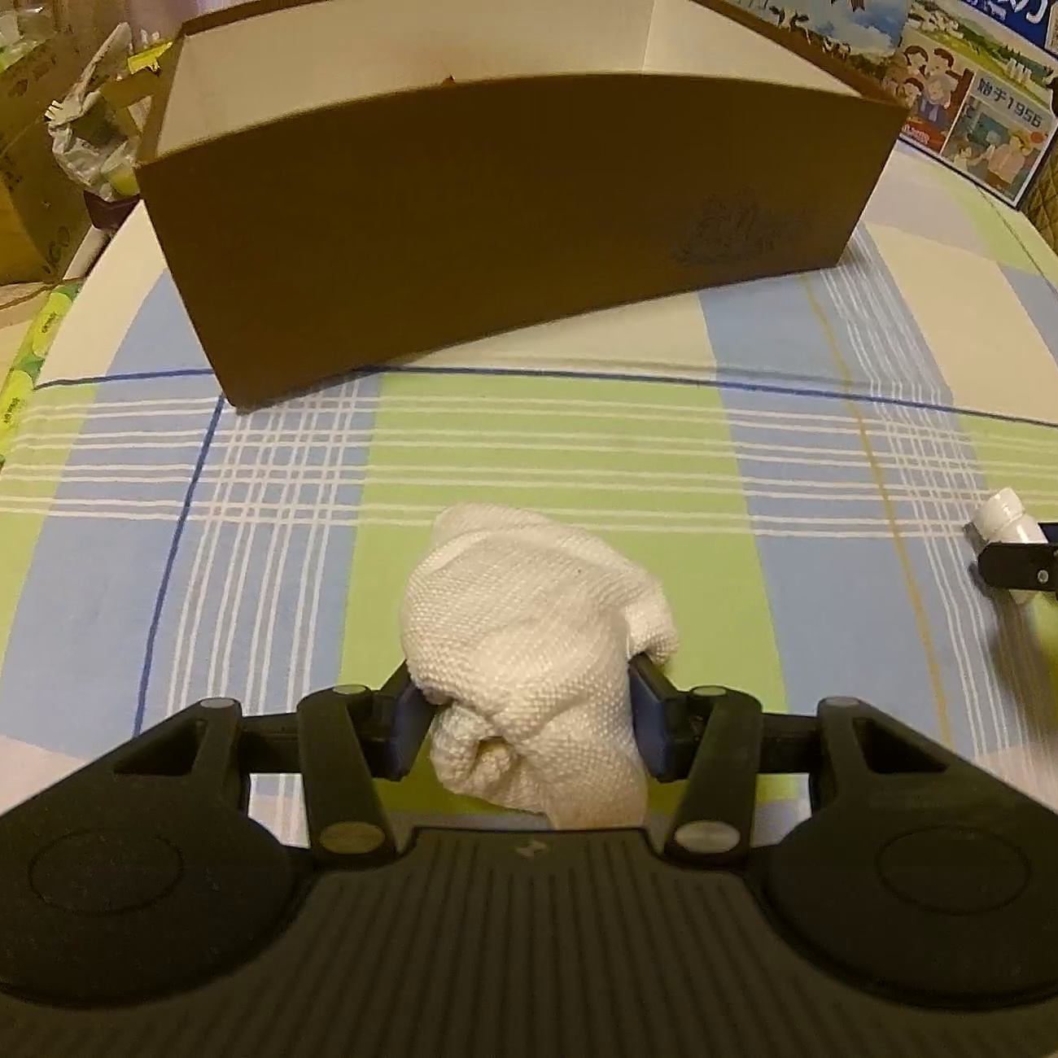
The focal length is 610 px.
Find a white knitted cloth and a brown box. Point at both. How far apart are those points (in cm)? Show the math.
White knitted cloth: at (526, 622), depth ≈ 12.3 cm
Brown box: at (368, 181), depth ≈ 17.1 cm
Offset across the image ≈ 14.1 cm
Depth offset = 17.1 − 12.3 = 4.8 cm
Distance = √(offset across the image² + depth offset²) = √(14.1² + 4.8²) = 14.9 cm
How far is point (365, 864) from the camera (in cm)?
5.7
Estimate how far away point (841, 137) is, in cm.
22.2
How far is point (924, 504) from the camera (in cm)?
23.7
